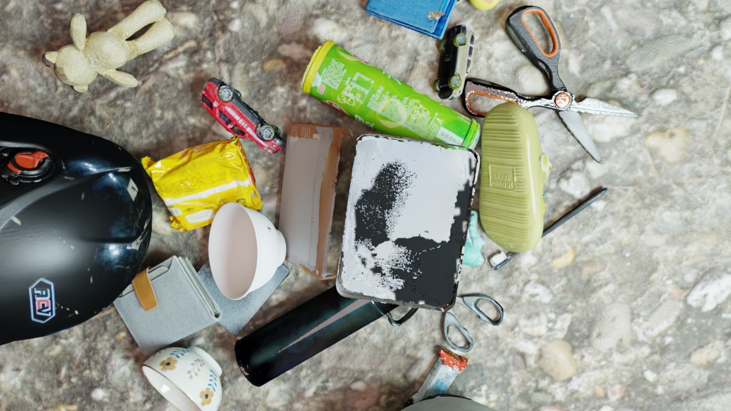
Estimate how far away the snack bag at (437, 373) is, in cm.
71.5
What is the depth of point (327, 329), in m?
0.648
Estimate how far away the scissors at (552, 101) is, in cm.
66.7
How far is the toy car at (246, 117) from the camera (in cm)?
65.8
